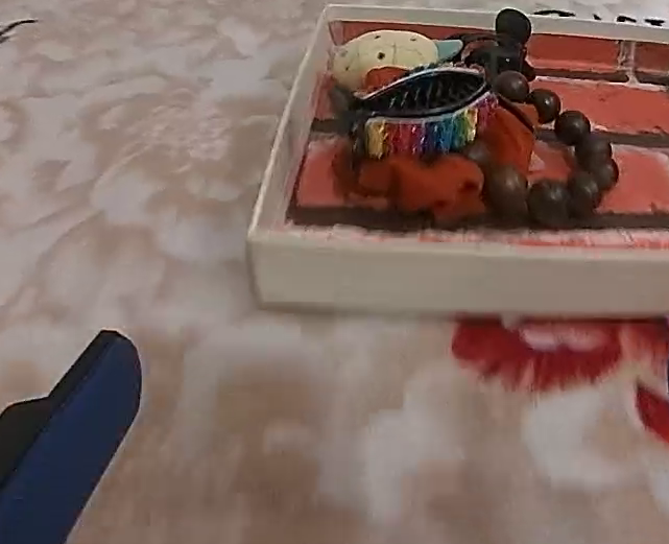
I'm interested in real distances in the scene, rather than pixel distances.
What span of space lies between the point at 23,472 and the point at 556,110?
30.1cm

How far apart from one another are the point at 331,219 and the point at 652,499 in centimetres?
17.4

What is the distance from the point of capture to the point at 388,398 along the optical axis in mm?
218

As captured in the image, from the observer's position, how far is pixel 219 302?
0.25 m

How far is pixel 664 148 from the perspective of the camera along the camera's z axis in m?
0.32

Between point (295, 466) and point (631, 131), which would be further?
point (631, 131)

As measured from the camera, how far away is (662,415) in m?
0.20

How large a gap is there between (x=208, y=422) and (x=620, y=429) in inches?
5.43

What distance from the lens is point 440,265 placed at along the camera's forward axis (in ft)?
0.73

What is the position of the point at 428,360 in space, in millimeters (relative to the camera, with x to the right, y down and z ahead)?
(33, 32, 229)

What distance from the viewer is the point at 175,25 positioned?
18.20 inches

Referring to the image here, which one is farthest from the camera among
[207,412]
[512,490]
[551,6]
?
[551,6]

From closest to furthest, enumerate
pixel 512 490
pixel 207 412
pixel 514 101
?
1. pixel 512 490
2. pixel 207 412
3. pixel 514 101

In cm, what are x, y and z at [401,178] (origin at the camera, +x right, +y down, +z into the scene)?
(2.8, -3.9, 26.4)

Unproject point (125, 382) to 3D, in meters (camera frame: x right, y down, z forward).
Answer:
(-0.038, 0.021, 0.112)

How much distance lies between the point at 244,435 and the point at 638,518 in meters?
0.13

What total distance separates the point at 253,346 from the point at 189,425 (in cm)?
4.1

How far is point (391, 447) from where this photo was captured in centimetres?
20.3

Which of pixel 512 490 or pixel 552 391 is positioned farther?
pixel 552 391

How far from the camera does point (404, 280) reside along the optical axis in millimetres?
229

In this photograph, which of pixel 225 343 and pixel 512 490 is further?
pixel 225 343

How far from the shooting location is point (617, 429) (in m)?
0.20

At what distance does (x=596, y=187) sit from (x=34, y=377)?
9.75 inches
